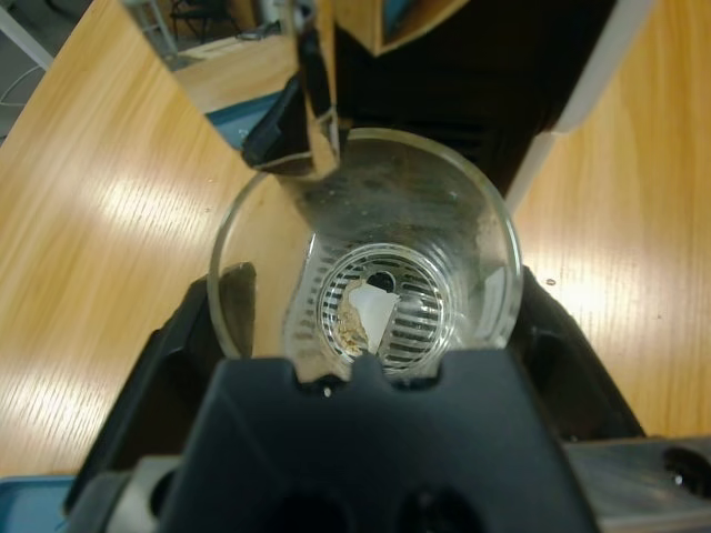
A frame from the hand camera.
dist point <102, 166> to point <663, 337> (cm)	37.5
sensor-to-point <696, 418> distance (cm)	14.8
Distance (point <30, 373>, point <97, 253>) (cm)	8.7
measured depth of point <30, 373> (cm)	20.7
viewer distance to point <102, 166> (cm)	24.8
